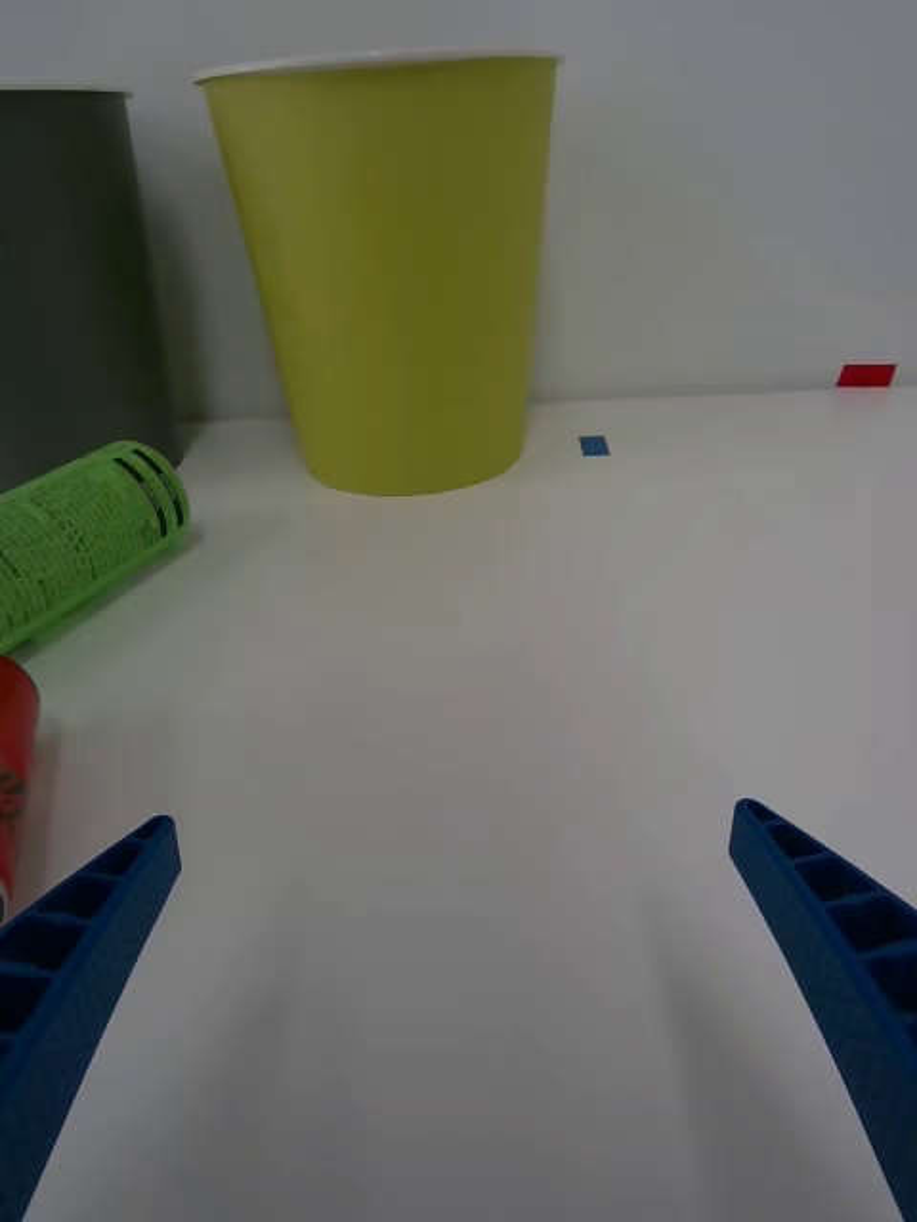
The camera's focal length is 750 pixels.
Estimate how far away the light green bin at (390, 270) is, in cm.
39.1
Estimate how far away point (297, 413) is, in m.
0.490
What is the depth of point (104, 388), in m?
0.465
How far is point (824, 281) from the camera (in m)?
0.577
